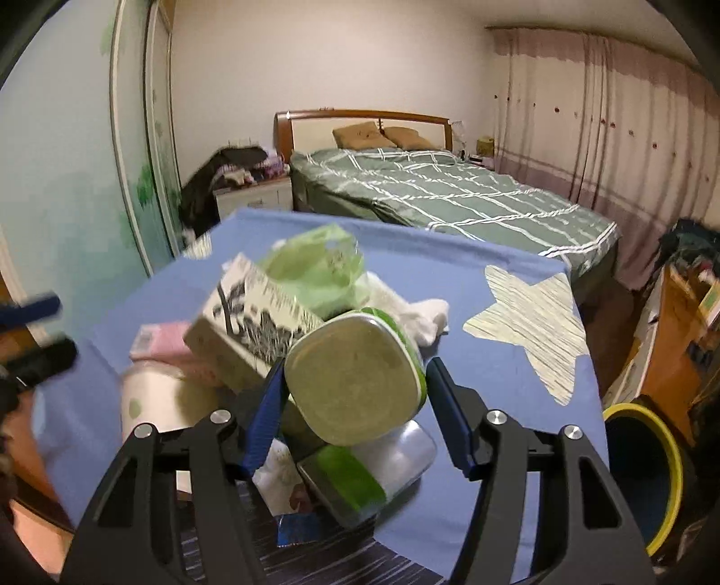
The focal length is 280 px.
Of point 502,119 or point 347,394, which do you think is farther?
point 502,119

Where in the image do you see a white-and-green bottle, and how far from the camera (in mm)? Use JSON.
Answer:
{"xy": [355, 383], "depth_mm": 100}

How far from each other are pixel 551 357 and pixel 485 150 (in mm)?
3468

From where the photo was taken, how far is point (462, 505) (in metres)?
0.135

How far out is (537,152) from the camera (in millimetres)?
2222

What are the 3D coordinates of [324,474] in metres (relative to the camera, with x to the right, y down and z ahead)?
(-0.017, 0.091, 0.119)

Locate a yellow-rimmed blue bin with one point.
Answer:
(643, 477)

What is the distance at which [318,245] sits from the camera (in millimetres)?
285

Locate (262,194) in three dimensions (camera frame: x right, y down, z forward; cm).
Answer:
(-68.1, -71.7, 181.1)

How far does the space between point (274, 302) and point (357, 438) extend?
0.115m

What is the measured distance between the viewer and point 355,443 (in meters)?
0.101

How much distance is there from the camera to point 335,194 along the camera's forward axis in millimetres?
1392

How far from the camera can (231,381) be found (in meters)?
0.150

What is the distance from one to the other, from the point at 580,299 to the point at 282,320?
148.7 cm

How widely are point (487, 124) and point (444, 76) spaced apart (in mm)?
852

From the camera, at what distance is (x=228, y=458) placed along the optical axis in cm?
5.9

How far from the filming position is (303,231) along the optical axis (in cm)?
44.8

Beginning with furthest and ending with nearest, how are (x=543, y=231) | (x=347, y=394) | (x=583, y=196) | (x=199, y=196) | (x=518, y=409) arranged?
1. (x=583, y=196)
2. (x=199, y=196)
3. (x=543, y=231)
4. (x=518, y=409)
5. (x=347, y=394)

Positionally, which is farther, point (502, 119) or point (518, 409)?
point (502, 119)
